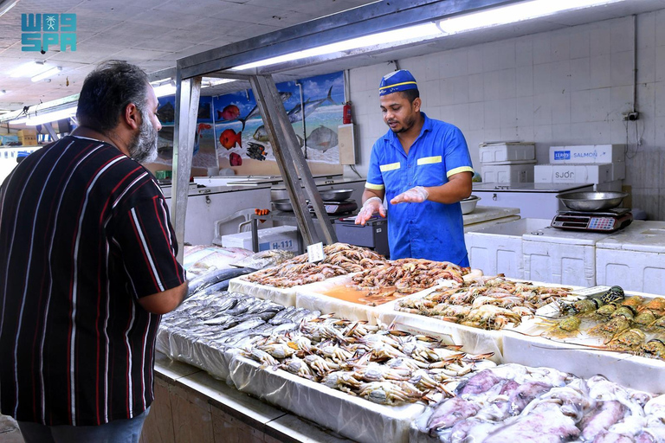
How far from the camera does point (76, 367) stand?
1.59m

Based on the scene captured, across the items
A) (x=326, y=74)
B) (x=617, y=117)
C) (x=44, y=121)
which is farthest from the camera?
(x=326, y=74)

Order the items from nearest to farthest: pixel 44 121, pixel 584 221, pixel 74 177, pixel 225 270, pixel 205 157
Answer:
pixel 74 177
pixel 225 270
pixel 584 221
pixel 44 121
pixel 205 157

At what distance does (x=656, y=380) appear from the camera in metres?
1.57

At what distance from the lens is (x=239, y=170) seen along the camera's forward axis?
1549 centimetres

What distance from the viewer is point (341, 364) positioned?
6.30 feet

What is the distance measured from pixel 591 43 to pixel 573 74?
51cm

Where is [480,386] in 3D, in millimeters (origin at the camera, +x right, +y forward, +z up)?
(468, 1684, -520)

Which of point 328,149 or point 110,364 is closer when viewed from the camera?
point 110,364

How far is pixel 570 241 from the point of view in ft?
13.5

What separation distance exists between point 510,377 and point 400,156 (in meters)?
2.12

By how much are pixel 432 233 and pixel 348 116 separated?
28.2 ft

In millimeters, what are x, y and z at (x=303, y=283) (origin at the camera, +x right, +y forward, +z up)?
(-159, 2922, -339)

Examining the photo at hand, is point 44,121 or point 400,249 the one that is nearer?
point 400,249

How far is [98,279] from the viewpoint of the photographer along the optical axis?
1.58m

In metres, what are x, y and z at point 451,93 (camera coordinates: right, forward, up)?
(2.25, 10.10, 2.41)

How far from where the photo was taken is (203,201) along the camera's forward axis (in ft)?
21.2

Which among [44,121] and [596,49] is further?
[596,49]

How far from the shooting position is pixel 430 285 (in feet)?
8.81

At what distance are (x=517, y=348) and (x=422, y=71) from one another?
9.33 meters

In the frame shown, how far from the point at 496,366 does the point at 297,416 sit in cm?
73

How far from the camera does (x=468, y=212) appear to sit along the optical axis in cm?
534

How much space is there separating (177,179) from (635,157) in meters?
7.10
